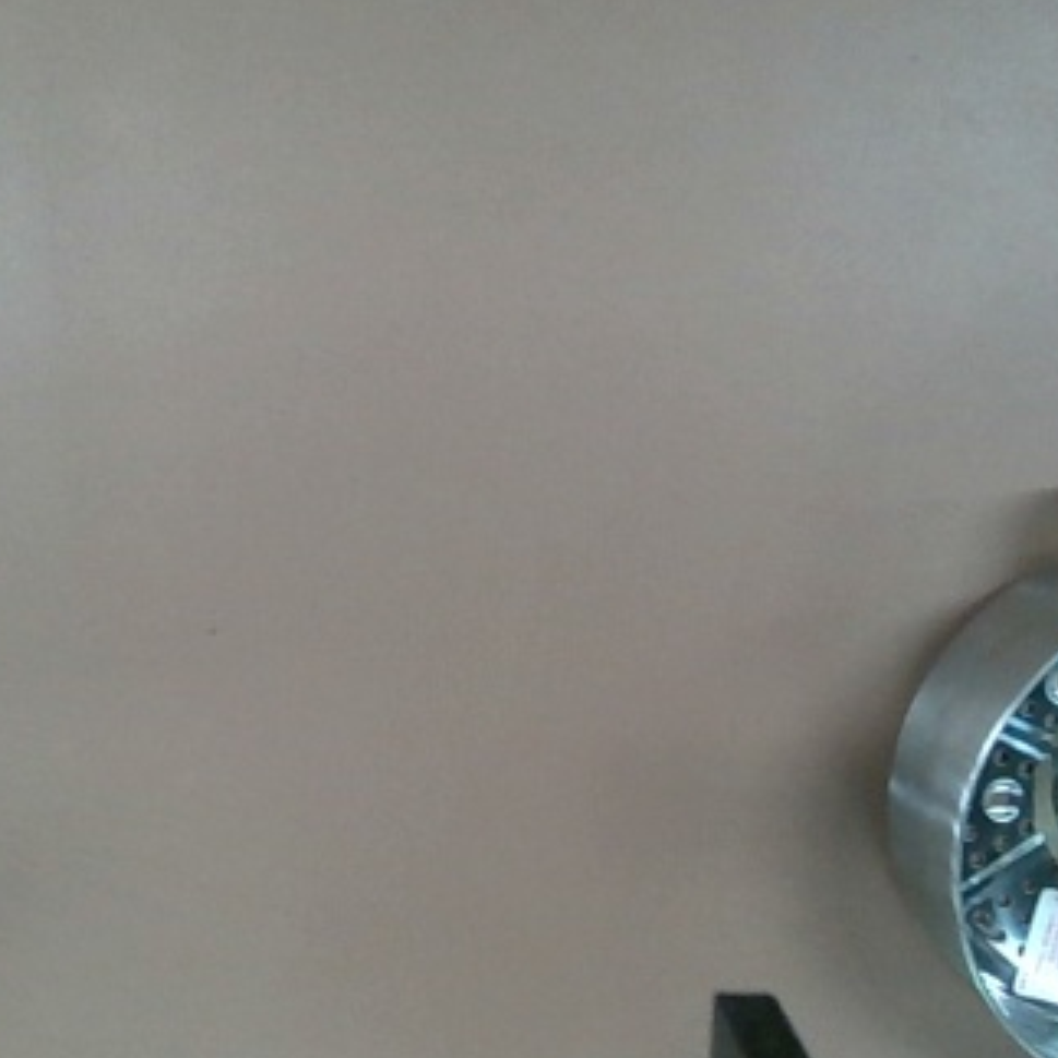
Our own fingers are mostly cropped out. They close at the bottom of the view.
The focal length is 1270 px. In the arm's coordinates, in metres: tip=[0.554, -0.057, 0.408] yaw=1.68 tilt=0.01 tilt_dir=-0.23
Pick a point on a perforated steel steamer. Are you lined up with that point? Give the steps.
Perforated steel steamer: pixel (951, 853)
Going straight down, the gripper lands at: (405, 578)
Gap right in the image ≈ 0.226 m
Gap up in the image ≈ -0.109 m
Image right, in the arm's axes = (cos(yaw), sin(yaw)) = (cos(1.68), sin(1.68)) = (-0.109, 0.994)
Image up, in the arm's axes = (-sin(yaw), cos(yaw)) = (-0.994, -0.109)
Move = gap right · image right + gap up · image up = 0.226 · (-0.109, 0.994) + (-0.109) · (-0.994, -0.109) = (0.084, 0.237) m
Target = tip + move = (0.554, -0.057) + (0.084, 0.237) = (0.638, 0.180) m
Length of the move = √(0.084² + 0.237²) = 0.251 m
Lined up (within 0.02 m)? 0.251 ≥ 0.02, so no
